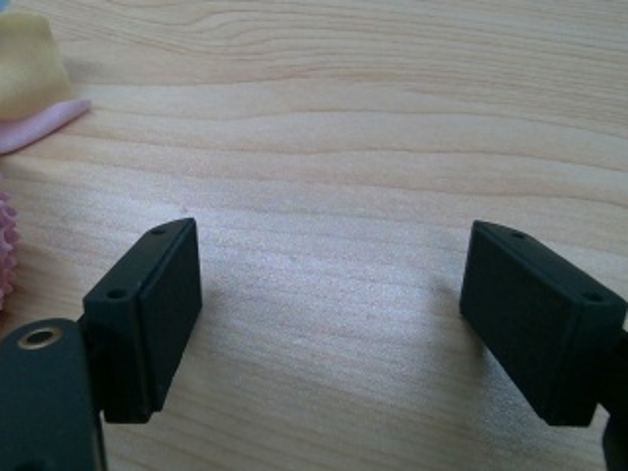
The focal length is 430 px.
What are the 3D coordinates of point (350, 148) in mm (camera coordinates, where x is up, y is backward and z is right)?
(26, -128, 11)

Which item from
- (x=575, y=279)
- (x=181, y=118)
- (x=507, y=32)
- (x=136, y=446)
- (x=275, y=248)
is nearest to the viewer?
(x=575, y=279)

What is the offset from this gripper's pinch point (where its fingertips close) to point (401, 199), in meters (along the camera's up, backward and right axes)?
(0.017, -0.008, 0.020)

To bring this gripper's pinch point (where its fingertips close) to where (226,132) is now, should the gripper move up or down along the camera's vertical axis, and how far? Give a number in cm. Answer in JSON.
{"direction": "up", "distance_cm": 3.8}

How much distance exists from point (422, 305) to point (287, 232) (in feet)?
0.13

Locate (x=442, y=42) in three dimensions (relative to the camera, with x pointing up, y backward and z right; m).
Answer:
(0.069, -0.153, 0.046)

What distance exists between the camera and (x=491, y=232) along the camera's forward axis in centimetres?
8.5

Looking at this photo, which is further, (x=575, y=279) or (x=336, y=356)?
(x=336, y=356)

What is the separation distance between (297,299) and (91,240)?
57mm

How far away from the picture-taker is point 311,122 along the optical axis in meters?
0.13

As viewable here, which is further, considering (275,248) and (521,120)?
(521,120)

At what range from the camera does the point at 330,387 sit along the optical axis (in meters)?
0.10

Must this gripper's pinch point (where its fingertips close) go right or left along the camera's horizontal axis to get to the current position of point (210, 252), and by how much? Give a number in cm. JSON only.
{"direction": "left", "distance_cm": 3.1}

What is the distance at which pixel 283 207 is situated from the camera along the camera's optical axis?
0.12 metres

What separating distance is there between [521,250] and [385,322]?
0.04m

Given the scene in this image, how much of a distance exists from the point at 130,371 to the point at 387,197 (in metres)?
0.08

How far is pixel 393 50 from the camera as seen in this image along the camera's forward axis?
150 mm

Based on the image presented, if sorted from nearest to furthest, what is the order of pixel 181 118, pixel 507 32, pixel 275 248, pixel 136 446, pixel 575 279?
1. pixel 575 279
2. pixel 136 446
3. pixel 275 248
4. pixel 181 118
5. pixel 507 32

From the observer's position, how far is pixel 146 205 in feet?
0.38

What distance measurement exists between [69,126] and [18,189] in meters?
0.03

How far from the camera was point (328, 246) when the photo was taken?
11.2 centimetres

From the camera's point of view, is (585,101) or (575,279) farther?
(585,101)

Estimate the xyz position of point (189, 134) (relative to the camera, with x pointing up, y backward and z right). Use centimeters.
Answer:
(3.1, -12.9, -3.8)

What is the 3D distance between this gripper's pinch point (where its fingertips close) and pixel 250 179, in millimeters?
33

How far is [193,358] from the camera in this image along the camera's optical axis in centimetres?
9.7

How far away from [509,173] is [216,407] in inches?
3.99

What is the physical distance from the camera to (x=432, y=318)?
0.10m
